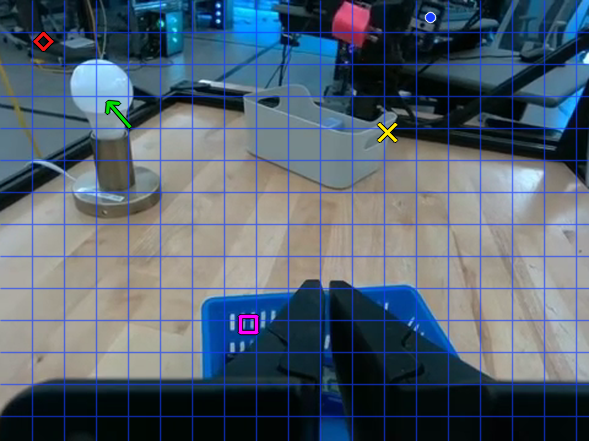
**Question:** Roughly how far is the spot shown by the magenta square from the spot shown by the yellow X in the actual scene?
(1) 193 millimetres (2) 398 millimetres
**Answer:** (2)

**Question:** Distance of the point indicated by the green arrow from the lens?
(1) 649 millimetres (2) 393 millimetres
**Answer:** (2)

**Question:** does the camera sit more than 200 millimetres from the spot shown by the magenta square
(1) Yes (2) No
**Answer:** (1)

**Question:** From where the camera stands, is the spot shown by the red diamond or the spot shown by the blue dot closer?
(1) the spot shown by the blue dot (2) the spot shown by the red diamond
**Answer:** (1)

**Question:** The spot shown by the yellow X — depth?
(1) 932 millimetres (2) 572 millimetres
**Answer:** (2)

